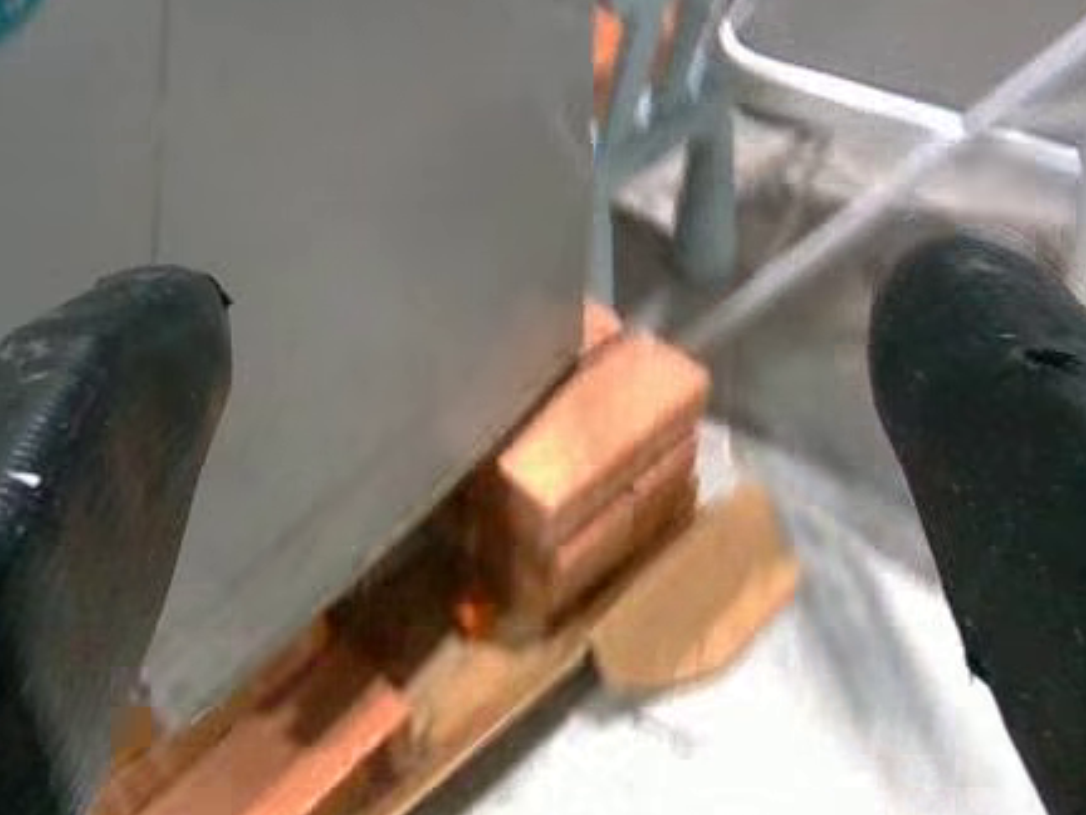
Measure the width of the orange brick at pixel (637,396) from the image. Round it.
9 cm
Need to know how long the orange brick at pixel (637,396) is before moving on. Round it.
22 cm
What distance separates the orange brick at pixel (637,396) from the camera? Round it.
88 cm
